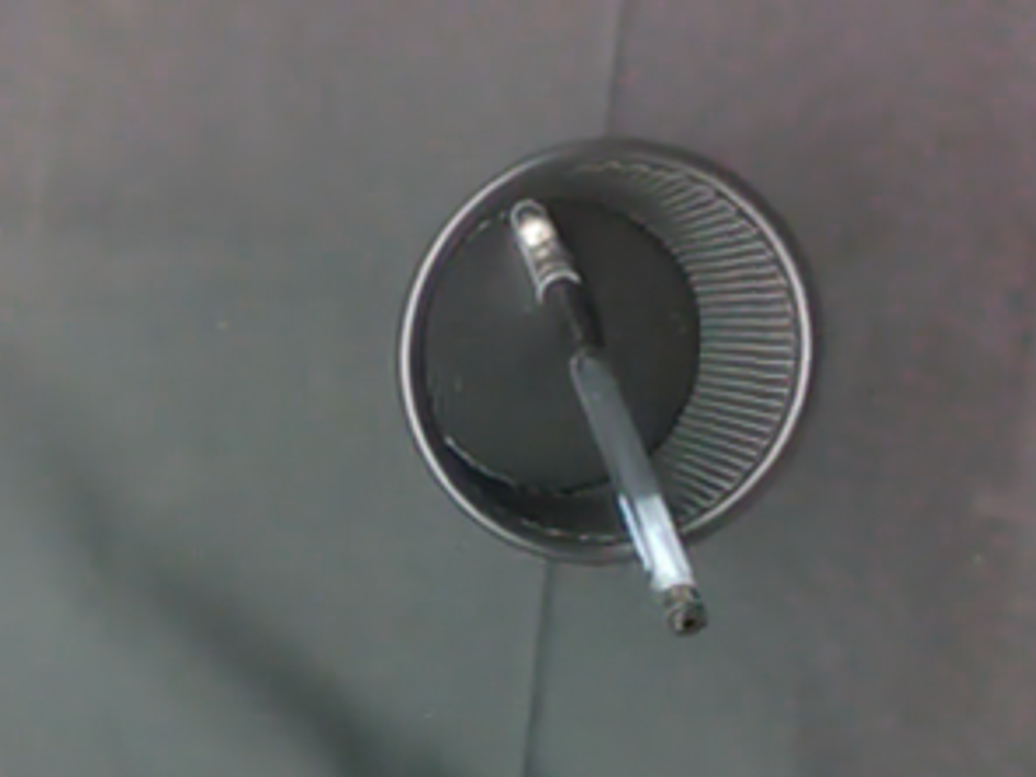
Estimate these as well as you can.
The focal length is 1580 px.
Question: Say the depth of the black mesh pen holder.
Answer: 0.401 meters

